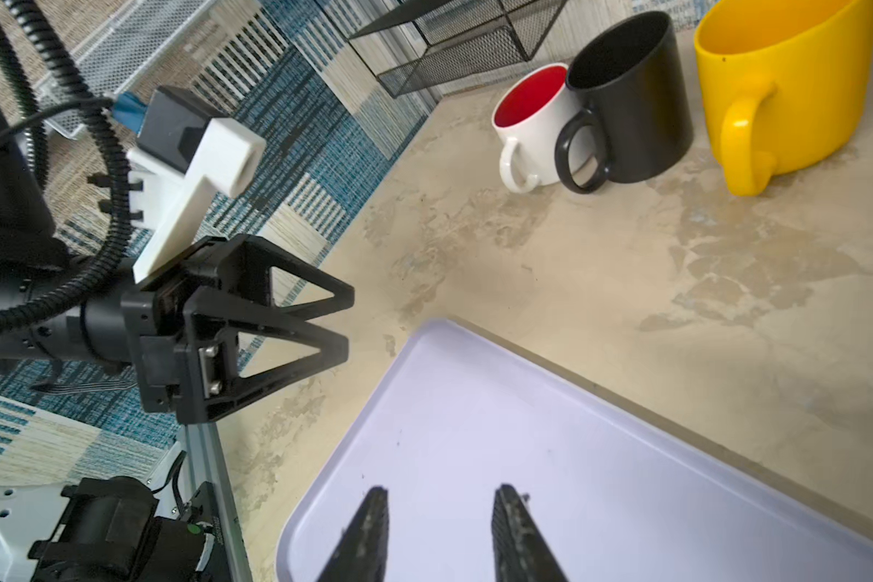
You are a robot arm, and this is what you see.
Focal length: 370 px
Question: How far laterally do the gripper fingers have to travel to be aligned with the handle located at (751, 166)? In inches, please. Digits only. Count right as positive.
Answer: 7.4

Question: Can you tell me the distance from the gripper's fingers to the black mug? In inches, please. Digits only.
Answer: 11.9

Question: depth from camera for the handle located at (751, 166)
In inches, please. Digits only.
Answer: 8.7

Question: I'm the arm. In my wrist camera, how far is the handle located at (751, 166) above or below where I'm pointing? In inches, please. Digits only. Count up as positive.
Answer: 2.2

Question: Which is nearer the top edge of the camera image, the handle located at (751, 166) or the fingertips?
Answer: the handle located at (751, 166)

